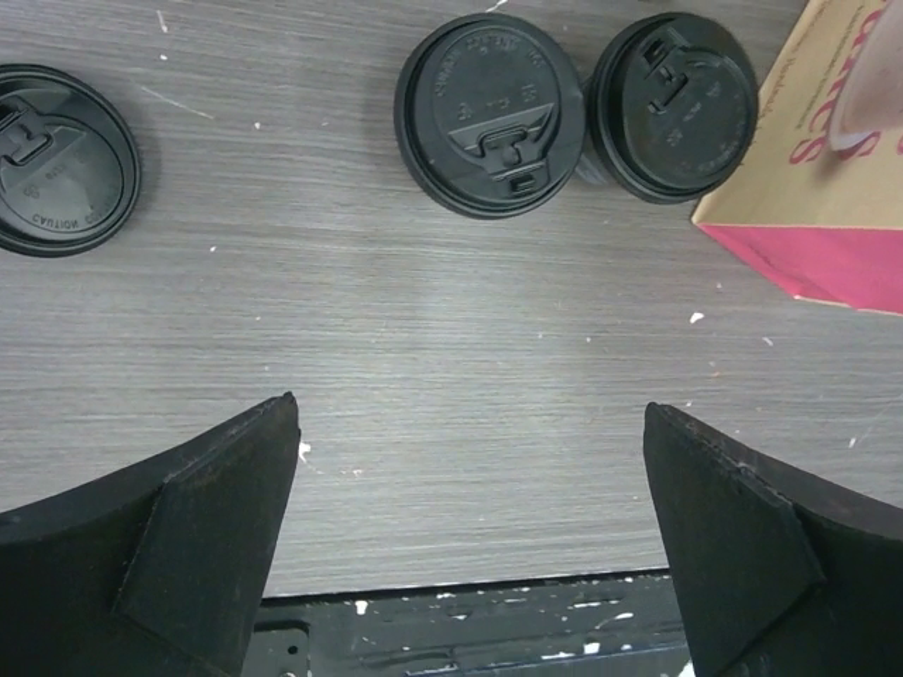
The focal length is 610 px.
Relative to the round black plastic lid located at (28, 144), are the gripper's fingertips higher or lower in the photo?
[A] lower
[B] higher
A
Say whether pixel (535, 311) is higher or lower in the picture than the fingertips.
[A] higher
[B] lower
A
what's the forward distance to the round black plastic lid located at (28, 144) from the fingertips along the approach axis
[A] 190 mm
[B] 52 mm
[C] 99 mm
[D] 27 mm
A
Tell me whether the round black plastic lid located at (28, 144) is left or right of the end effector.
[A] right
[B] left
B
